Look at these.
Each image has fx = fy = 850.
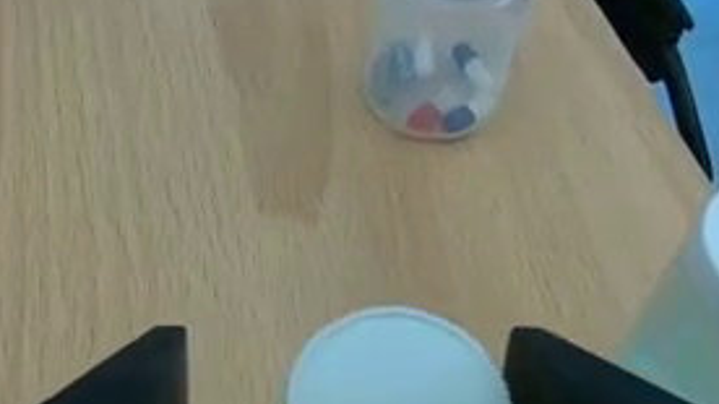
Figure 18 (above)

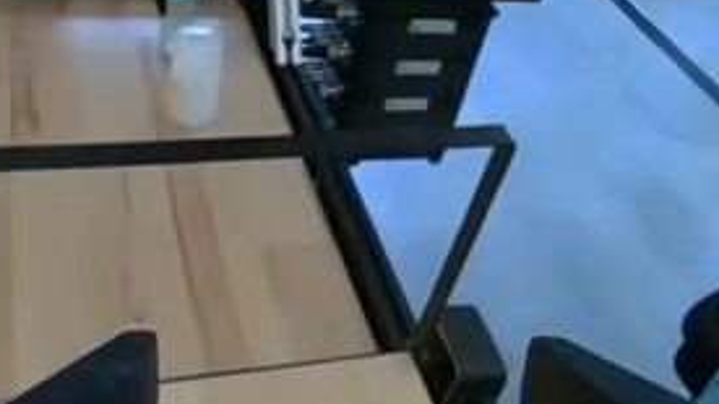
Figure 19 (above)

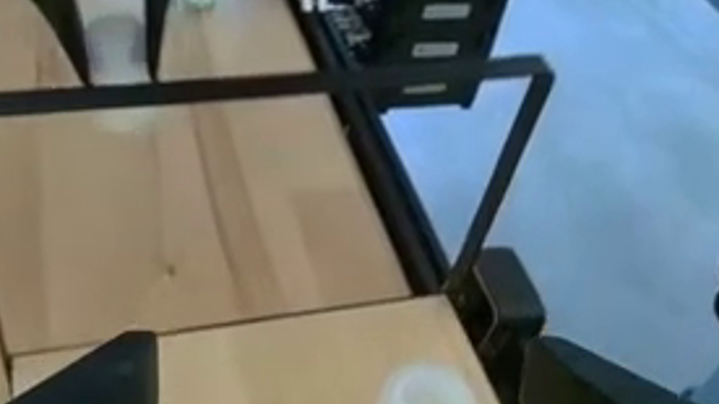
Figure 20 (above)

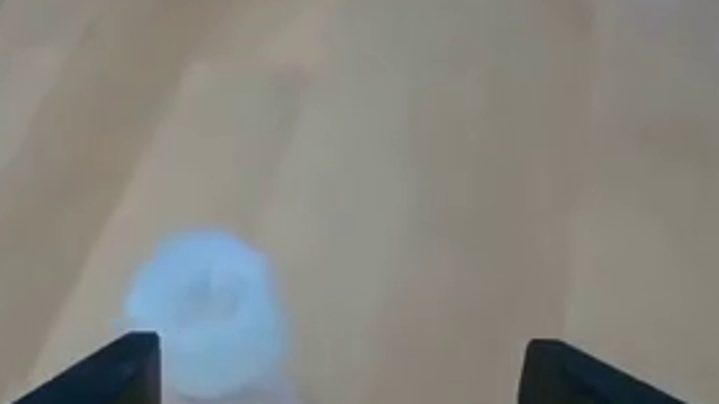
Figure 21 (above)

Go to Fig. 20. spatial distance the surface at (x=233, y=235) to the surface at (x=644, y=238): 134 centimeters
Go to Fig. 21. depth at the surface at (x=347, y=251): 26 centimeters
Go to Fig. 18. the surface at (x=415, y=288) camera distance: 18 centimeters
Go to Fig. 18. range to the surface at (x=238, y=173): 20 centimeters
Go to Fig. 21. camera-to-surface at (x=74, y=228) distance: 26 centimeters
